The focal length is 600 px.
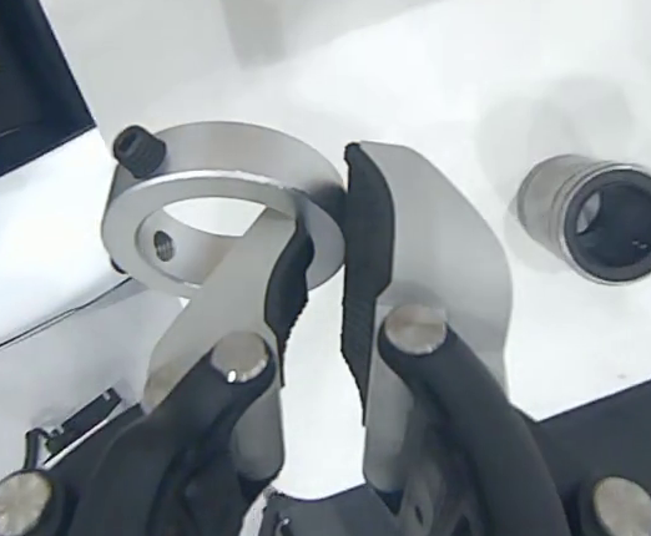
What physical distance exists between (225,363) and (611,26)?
0.285 m

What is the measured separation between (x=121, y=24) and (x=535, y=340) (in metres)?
0.281

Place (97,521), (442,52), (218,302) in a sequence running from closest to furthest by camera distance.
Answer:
(97,521), (218,302), (442,52)

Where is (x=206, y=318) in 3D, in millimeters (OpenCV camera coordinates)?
(-20, 8, 100)

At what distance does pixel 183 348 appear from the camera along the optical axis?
0.313 ft

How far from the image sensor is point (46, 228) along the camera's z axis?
0.596 meters

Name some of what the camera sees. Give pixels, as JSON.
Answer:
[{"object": "short metal sleeve", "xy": [596, 218]}, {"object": "silver metal ring", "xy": [213, 158]}]

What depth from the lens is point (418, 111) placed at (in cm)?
30.2

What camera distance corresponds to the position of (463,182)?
1.017 feet

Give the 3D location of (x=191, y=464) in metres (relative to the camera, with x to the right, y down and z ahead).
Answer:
(-0.018, 0.026, 0.081)

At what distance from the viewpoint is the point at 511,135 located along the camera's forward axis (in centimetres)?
30.1

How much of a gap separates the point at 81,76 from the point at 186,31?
63mm

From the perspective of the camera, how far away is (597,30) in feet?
0.931

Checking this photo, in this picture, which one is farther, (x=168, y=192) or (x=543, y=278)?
(x=543, y=278)

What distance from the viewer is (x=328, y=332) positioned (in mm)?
339

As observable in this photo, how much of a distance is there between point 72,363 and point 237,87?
840 millimetres

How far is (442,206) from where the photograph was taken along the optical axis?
105mm
